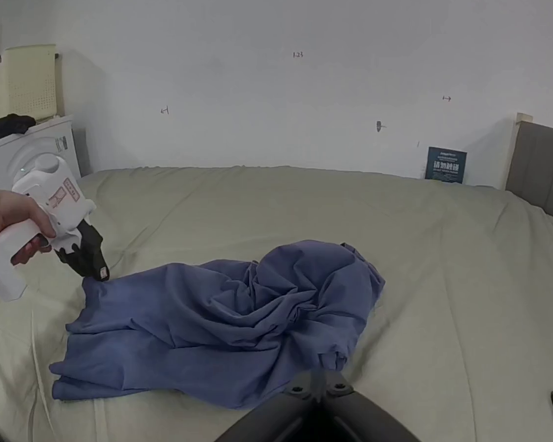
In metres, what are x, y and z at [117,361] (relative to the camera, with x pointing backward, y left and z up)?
(-0.284, 0.204, -0.164)

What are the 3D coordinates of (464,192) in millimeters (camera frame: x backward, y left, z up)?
(-824, -647, 118)

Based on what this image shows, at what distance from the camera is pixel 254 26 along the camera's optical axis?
101.0 cm

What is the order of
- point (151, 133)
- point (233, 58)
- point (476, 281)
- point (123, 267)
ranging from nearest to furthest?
point (476, 281) < point (123, 267) < point (233, 58) < point (151, 133)

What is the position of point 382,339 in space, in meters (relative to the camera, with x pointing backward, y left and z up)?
(-0.315, -0.133, -0.150)

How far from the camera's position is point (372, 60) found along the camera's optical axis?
37.76 inches

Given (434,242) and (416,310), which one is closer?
(416,310)

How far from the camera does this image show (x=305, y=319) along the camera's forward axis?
32.6cm

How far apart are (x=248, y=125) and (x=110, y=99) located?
84.1cm

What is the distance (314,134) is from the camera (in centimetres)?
114.3

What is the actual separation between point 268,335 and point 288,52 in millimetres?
1097

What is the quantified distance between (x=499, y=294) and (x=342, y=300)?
0.965ft

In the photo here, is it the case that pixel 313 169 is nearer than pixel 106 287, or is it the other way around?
pixel 106 287

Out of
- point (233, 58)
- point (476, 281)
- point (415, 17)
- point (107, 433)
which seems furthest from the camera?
point (233, 58)

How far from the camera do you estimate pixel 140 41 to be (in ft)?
3.720

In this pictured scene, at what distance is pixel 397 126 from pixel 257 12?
76.7cm

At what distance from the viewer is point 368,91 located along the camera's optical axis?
3.336 feet

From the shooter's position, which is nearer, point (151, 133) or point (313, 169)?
point (313, 169)

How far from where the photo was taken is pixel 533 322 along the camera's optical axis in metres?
0.286

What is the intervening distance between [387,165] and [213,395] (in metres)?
1.106

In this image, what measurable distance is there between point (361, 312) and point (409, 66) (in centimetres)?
104.1

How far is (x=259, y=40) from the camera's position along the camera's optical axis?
1.032 m

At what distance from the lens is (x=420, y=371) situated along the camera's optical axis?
0.865ft
